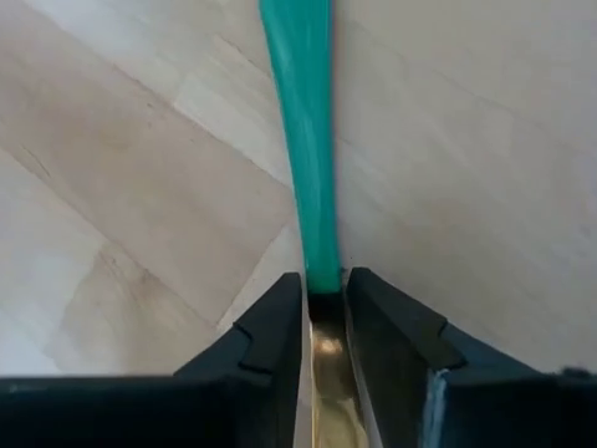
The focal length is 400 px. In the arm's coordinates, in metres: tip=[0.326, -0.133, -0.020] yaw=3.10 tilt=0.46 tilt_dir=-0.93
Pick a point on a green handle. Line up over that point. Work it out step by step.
Green handle: at (302, 125)
Where the gripper would land: (330, 293)
Gap right in the picture ≈ -0.003 m
Gap up in the picture ≈ 0.042 m
Picture right, in the arm's axes = (cos(yaw), sin(yaw)) = (cos(3.10), sin(3.10)) = (-0.999, 0.042)
Picture up, in the arm's axes = (-sin(yaw), cos(yaw)) = (-0.042, -0.999)
Move = gap right × picture right + gap up × picture up = -0.003 × (-0.999, 0.042) + 0.042 × (-0.042, -0.999) = (0.001, -0.042) m
Goal = tip + move = (0.326, -0.133) + (0.001, -0.042) = (0.327, -0.175) m
Length of the move = √(0.001² + (-0.042)²) = 0.042 m
Lined up to begin with (within 0.02 m)? 0.042 ≥ 0.02, so no
